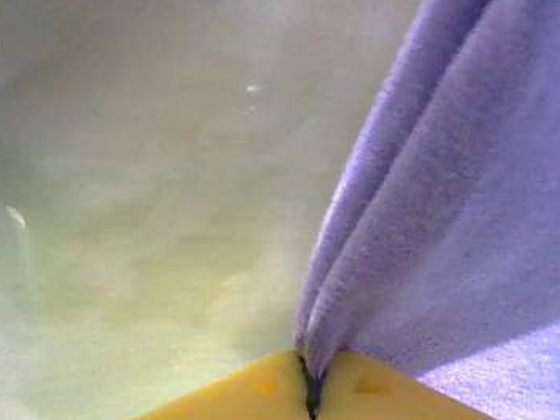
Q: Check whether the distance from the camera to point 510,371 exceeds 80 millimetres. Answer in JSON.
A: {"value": true}
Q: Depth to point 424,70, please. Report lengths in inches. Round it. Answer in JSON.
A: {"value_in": 3}
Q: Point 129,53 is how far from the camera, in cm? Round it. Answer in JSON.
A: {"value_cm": 6}
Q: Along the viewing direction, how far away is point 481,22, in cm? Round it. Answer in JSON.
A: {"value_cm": 8}
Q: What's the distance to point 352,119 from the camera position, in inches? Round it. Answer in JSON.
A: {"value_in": 3}
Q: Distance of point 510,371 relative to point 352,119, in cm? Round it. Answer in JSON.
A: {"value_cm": 9}
